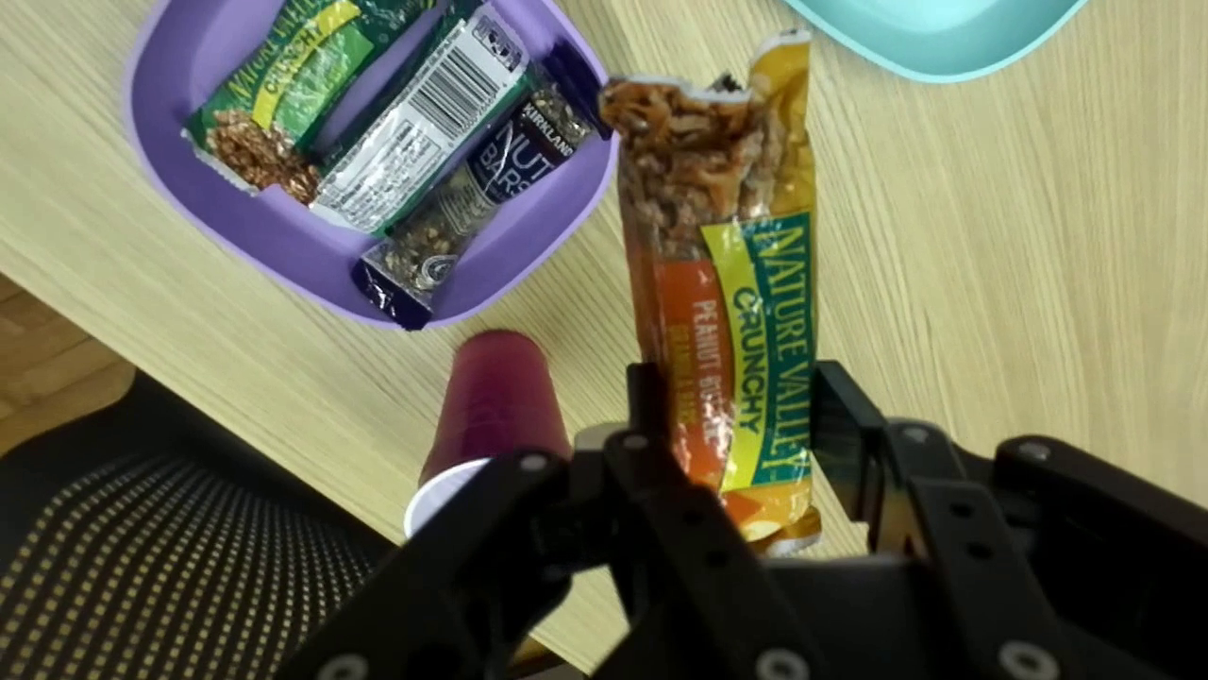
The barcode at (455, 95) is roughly 0.031m across.
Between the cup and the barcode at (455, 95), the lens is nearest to the barcode.
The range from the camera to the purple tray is 0.292m.
